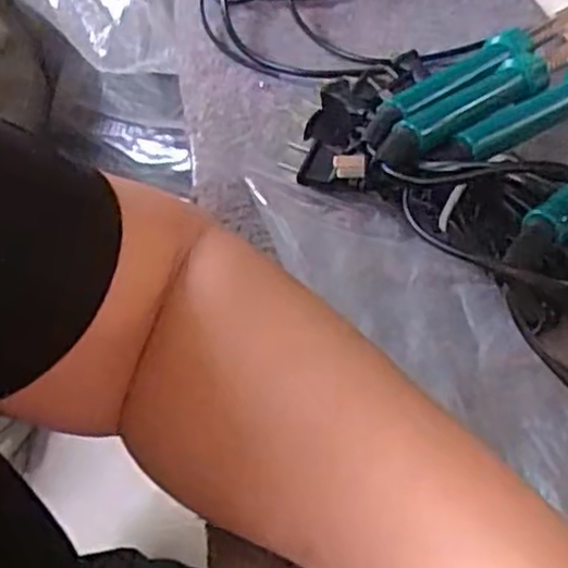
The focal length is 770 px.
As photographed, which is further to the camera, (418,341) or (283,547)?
(418,341)

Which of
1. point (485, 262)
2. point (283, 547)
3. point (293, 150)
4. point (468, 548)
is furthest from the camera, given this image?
point (293, 150)

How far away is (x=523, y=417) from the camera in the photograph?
307 mm

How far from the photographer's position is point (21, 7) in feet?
2.365

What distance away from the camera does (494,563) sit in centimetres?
21.4

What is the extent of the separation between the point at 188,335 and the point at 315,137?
0.180 metres

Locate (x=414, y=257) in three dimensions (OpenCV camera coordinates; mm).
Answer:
(62, -13, 368)

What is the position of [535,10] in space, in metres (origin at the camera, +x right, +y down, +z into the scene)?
(0.171, -0.185, 0.492)

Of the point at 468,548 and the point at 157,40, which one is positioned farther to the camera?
the point at 157,40

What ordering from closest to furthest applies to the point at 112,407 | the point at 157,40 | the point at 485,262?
the point at 112,407 → the point at 485,262 → the point at 157,40

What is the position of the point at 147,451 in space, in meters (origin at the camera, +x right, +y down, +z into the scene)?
(-0.050, 0.060, 0.303)

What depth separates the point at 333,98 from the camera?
0.394 meters

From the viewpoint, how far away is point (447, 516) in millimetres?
225

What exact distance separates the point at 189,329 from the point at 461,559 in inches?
4.53

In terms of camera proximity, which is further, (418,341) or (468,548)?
(418,341)

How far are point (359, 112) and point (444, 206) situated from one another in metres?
0.076

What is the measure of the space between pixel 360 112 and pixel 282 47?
139 millimetres

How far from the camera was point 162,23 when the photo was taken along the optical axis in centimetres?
57.4

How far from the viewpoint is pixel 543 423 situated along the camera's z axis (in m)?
0.305

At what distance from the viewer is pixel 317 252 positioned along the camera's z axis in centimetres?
37.5

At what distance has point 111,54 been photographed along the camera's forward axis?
58.9 centimetres

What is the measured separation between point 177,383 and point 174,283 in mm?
35

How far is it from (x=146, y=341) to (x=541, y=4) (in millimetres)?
386
